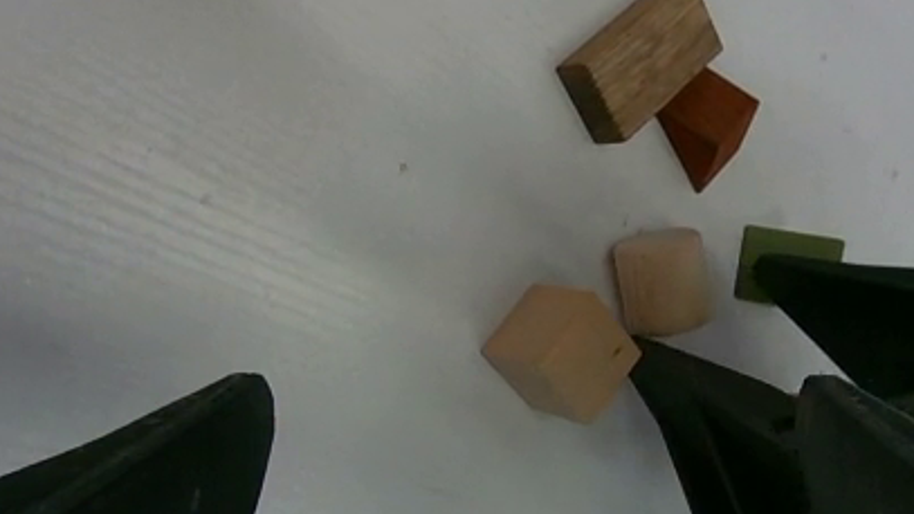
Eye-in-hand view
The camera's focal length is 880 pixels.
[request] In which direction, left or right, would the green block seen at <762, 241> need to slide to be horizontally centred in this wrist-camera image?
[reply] left
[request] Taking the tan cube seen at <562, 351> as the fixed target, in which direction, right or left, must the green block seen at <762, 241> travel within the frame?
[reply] left
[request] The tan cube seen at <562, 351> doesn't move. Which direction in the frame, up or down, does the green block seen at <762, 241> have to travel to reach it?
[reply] down
